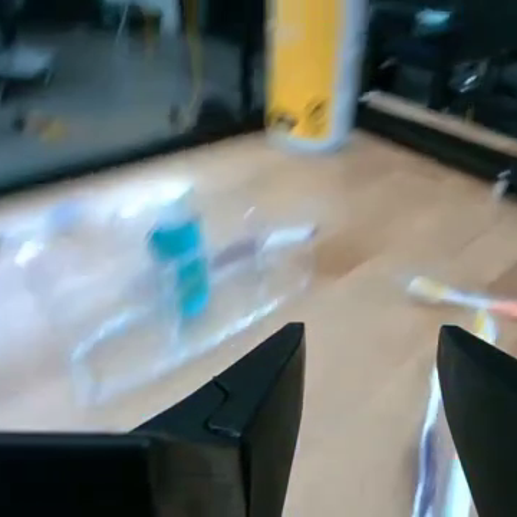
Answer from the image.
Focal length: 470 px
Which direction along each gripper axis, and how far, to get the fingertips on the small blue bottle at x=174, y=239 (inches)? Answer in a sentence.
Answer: The TCP reaches the small blue bottle at x=174, y=239 after a tool-frame translation of 4.2 inches left, 1.2 inches down and 7.2 inches forward.
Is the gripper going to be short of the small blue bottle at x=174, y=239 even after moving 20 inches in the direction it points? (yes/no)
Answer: no
